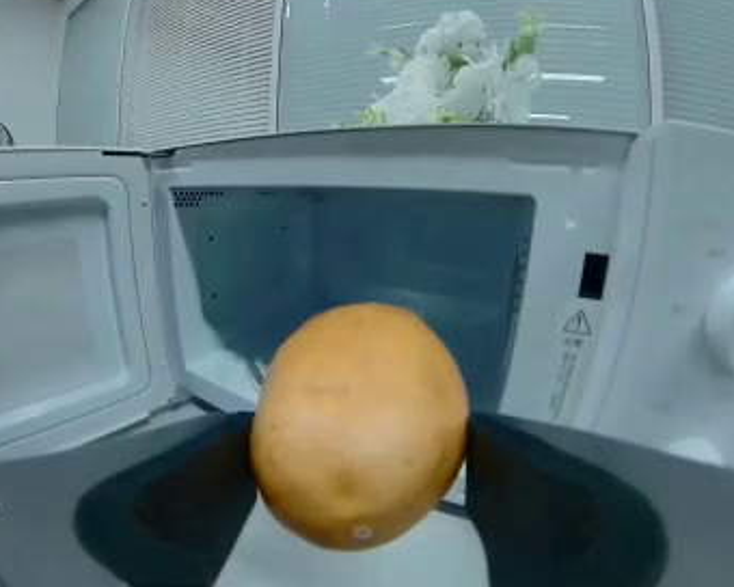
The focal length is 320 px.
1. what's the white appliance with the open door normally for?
It's a microwave, normally used to heat food.
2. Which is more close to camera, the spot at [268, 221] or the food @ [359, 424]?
the food @ [359, 424]
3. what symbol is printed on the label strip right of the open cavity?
Triangle with an exclamation mark
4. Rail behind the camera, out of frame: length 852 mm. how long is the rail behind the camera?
The rail is 852 mm long.
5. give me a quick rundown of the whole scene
The gripper is holding a rounded orange-brown item in front of an open white microwave. The microwave looks empty and its door is swung out to the left. White flowers and window blinds are visible behind it.
